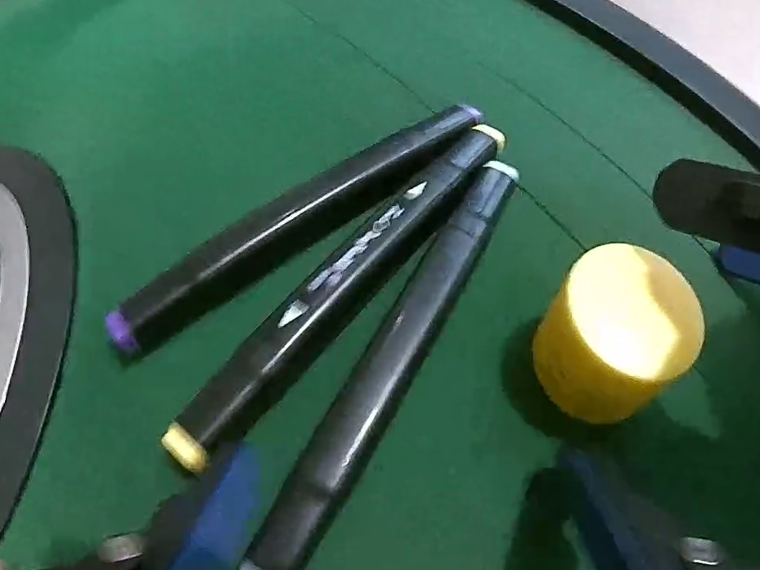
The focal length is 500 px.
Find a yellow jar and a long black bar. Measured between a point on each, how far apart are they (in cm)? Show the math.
Yellow jar: at (619, 333), depth ~ 11.4 cm
Long black bar: at (328, 469), depth ~ 11.5 cm
Difference across the image ~ 7.7 cm
Depth difference = 11.5 - 11.4 = 0.1 cm
Total distance = sqrt(difference across the image**2 + depth difference**2) = sqrt(7.7**2 + 0.1**2) = 7.7 cm
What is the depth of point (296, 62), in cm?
21.9
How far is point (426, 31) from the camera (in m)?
0.242
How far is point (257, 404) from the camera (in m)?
0.126
